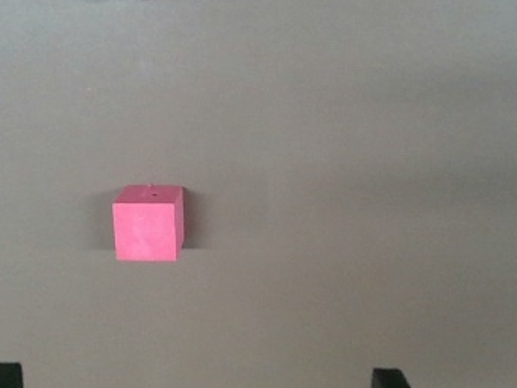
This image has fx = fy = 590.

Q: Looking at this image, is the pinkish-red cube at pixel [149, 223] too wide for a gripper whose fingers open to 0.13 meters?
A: No.
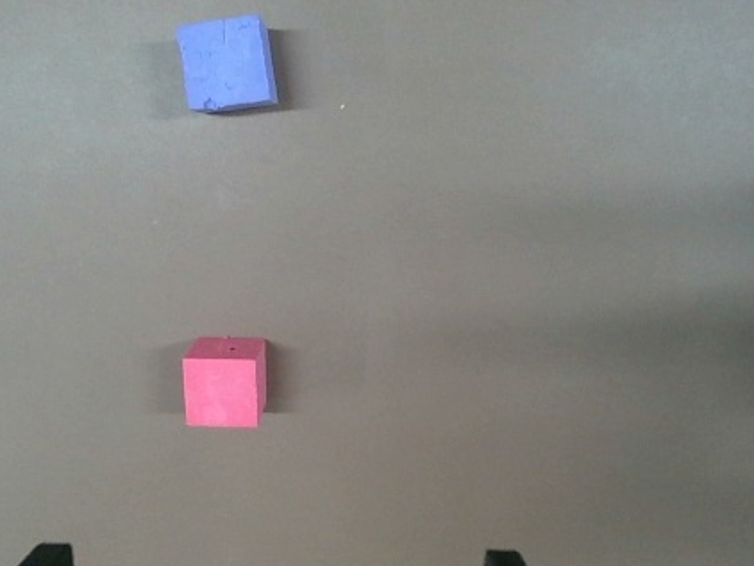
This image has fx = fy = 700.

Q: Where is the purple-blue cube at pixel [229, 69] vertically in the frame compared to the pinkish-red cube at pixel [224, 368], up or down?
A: Up.
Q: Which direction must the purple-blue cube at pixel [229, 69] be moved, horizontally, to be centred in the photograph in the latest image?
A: Right.
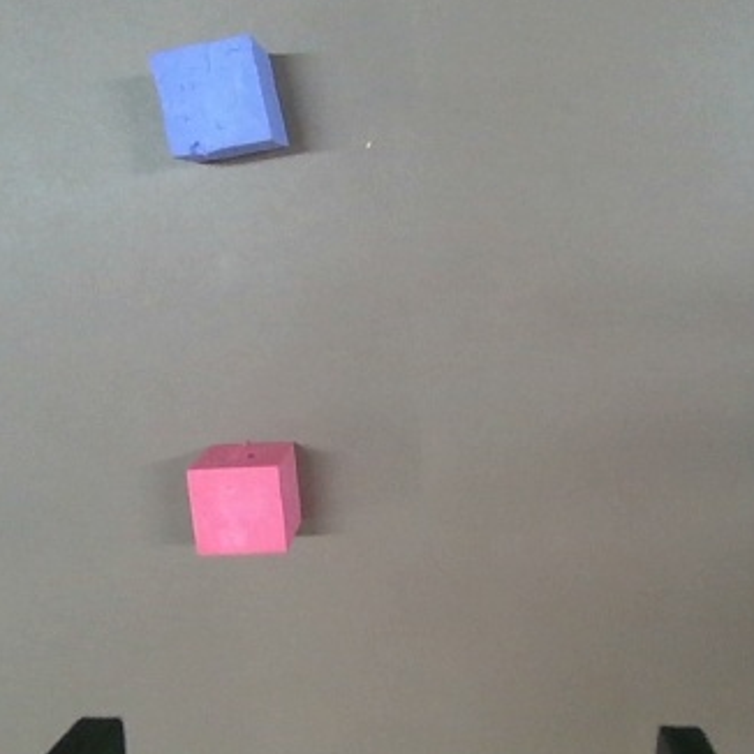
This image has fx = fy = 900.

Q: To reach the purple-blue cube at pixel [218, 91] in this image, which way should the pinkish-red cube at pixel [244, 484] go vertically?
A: Up.
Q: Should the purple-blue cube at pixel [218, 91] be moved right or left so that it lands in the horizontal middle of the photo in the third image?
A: Right.
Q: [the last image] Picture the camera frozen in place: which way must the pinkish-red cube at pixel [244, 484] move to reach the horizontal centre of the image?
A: Right.
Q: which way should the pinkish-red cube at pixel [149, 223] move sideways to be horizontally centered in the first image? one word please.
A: Right.
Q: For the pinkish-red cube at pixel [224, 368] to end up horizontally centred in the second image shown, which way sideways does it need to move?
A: Right.
